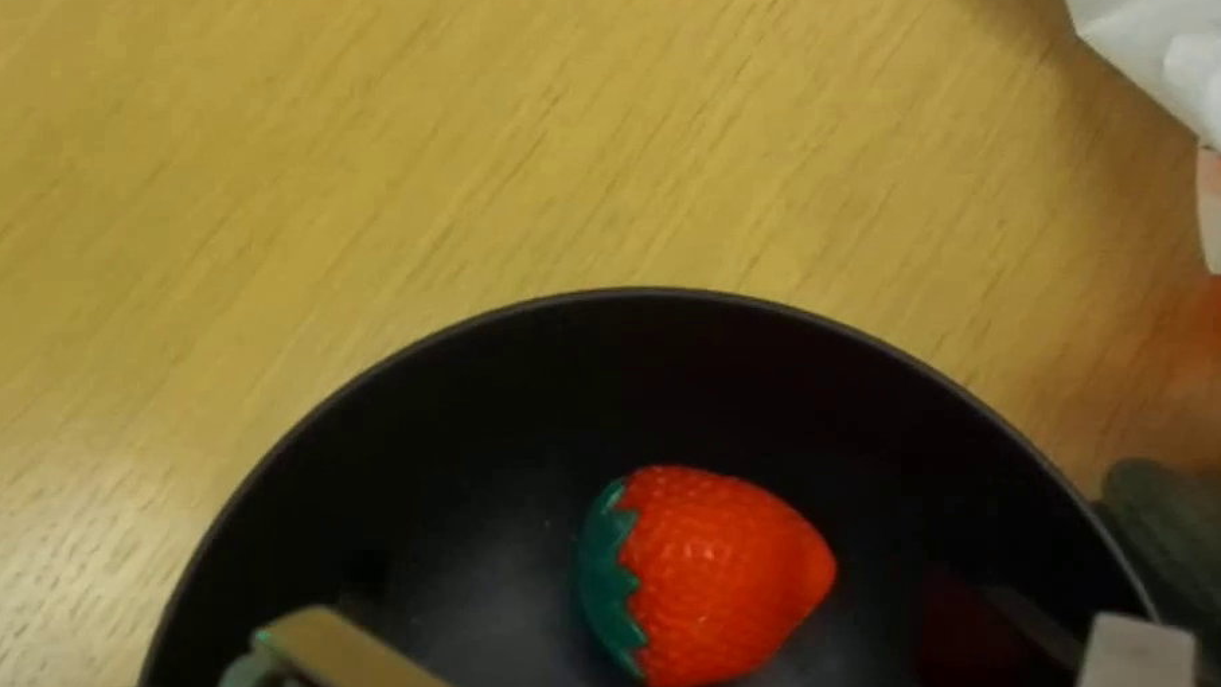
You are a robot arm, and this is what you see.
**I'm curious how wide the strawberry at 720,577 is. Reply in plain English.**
It's about 1.9 inches across.

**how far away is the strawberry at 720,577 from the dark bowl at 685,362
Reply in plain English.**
They're about 1.7 inches apart.

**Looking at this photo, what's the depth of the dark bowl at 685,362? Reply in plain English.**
I'd estimate 7.3 inches.

